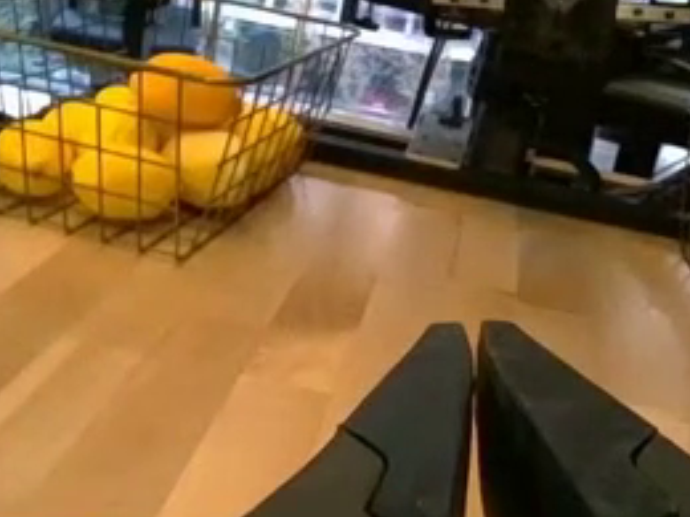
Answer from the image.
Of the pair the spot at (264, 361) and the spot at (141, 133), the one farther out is the spot at (141, 133).
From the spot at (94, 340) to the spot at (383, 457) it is 15.6 inches.
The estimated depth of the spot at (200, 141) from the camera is 23.6 inches.
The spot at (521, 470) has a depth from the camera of 3.4 inches.
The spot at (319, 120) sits 32.1 inches from the camera.
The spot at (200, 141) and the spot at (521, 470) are 21.1 inches apart.
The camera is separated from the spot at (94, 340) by 17.5 inches.
